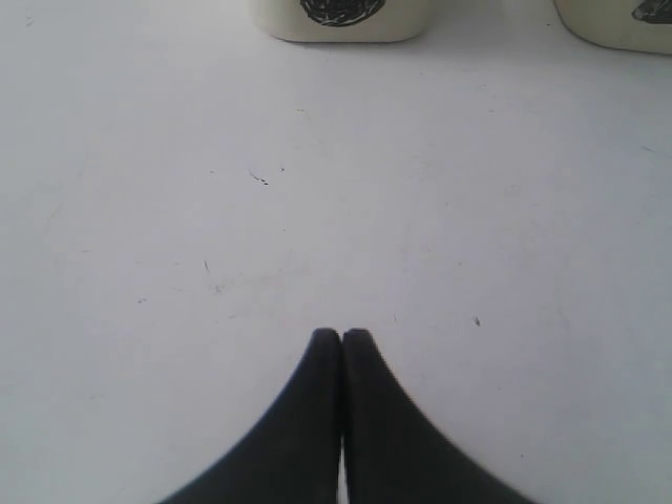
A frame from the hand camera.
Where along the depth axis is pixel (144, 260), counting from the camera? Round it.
10 inches

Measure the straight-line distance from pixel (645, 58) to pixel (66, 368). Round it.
19 inches

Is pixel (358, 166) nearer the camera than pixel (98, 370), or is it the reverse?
pixel (98, 370)

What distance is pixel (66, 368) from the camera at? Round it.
9 inches

